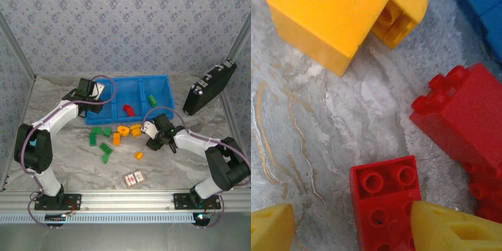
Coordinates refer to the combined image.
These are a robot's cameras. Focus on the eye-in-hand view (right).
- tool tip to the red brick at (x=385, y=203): 0.7 inches.
